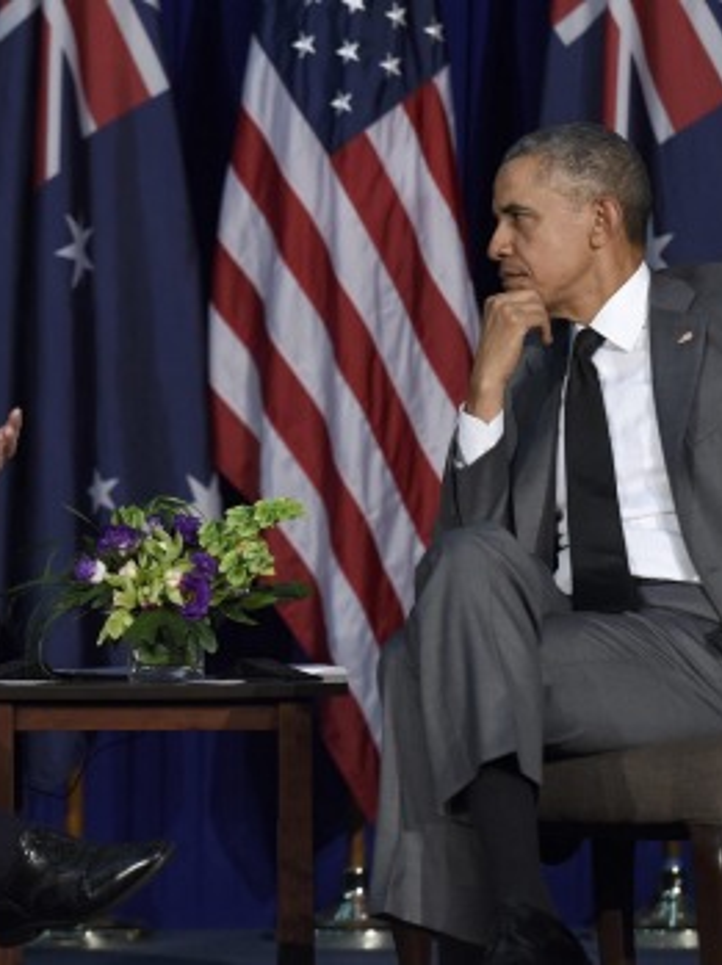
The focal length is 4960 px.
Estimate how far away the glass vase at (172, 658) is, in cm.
814.8
